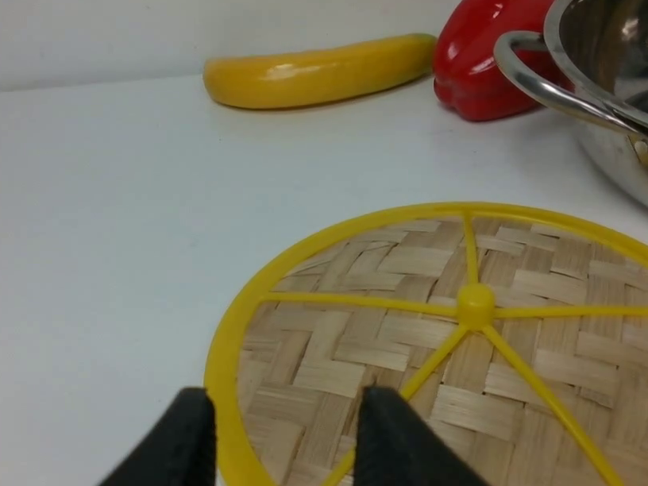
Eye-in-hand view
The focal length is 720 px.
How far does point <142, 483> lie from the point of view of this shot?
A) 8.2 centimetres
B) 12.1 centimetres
A) 8.2 centimetres
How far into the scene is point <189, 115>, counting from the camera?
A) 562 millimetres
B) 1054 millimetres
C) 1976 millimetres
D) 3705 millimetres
A) 562 millimetres
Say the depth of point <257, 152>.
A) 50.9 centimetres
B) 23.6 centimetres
A) 50.9 centimetres
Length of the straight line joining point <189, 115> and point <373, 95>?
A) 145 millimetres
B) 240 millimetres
A) 145 millimetres
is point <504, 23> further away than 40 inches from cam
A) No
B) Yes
A) No
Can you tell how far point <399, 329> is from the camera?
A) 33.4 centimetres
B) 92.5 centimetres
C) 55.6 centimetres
A) 33.4 centimetres
